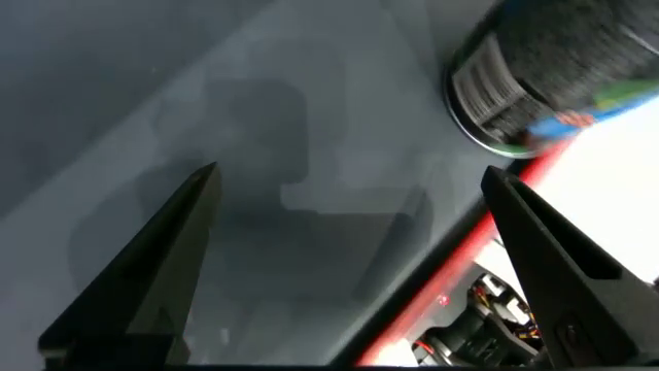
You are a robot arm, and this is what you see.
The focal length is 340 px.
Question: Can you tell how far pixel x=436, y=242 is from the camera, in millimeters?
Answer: 145mm

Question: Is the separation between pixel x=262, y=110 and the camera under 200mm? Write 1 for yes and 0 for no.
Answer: 1

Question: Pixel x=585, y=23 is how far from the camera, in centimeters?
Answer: 9.0cm

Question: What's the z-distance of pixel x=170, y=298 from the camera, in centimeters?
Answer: 8.3cm

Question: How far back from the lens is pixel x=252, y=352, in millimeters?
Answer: 134mm

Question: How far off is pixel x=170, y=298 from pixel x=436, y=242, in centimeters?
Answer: 10.6cm

